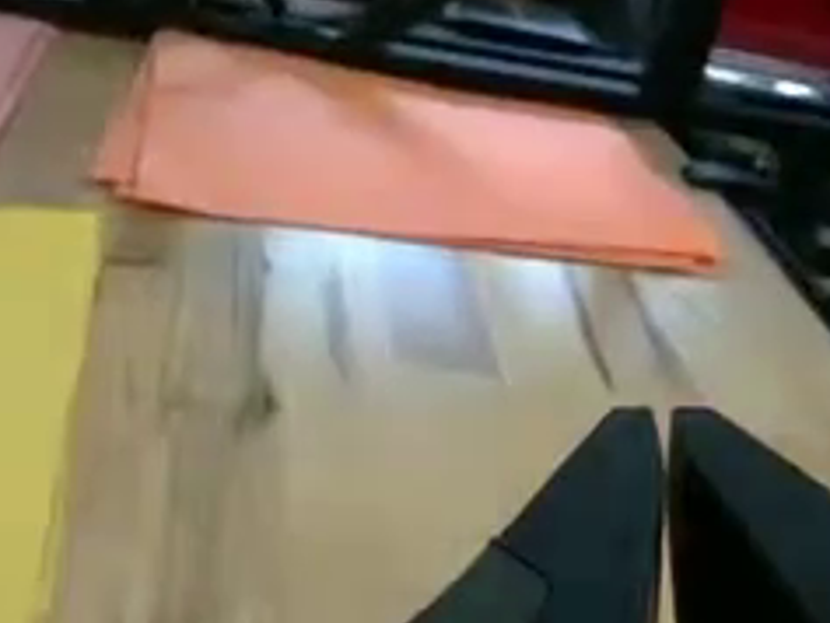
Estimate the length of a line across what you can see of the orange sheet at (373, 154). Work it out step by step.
Real span ≈ 33.8 cm
Edge pixels: (118, 112), (695, 208)
Span in pixels = √((695 − 118)² + (208 − 112)²) = 585 px
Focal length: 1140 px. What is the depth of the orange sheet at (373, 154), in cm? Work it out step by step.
Distance = focal length × real span ÷ span in pixels = 1140 × 33.8 ÷ 585 = 65.9 cm
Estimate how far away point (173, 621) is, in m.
0.325
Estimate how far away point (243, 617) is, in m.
0.334
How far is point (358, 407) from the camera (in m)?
0.444
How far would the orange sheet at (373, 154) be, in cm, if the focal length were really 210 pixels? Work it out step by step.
Distance = focal length × real span ÷ span in pixels = 210 × 33.8 ÷ 585 = 12.1 cm
